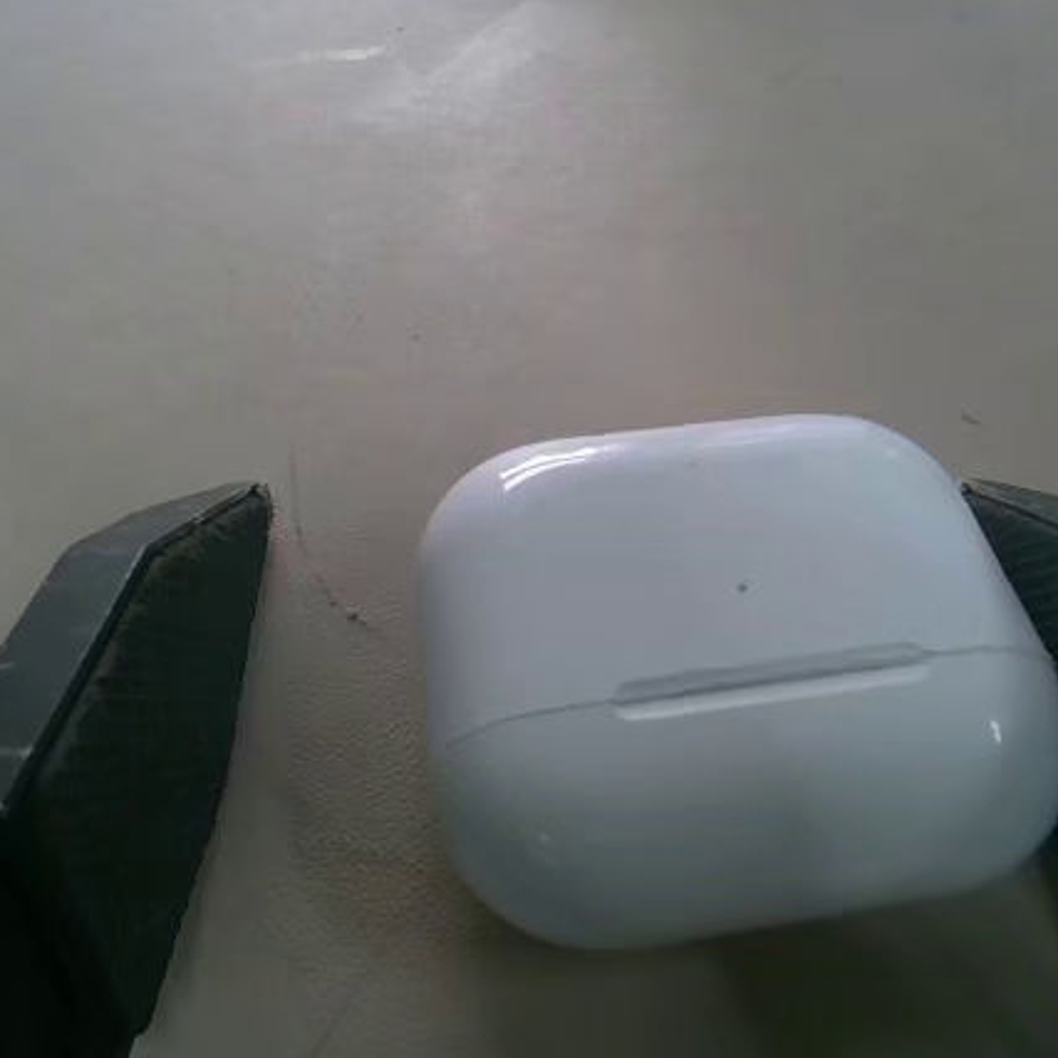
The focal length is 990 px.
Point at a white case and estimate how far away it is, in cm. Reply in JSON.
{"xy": [737, 662], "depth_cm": 7.6}
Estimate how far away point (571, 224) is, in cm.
13.6
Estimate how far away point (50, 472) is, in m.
0.108
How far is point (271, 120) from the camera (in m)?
0.152
